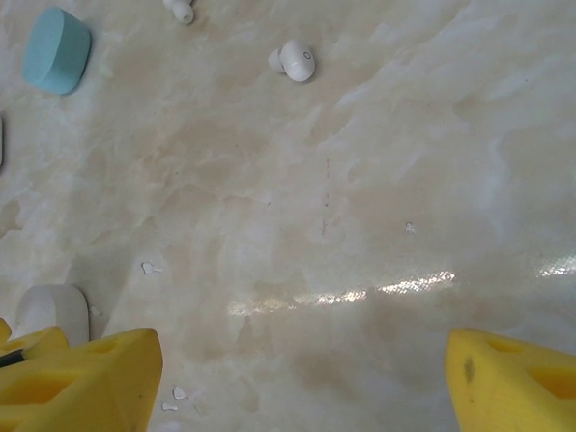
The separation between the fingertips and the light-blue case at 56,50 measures 0.275 meters.
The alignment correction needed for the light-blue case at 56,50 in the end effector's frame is 0.168 meters left and 0.055 meters up.
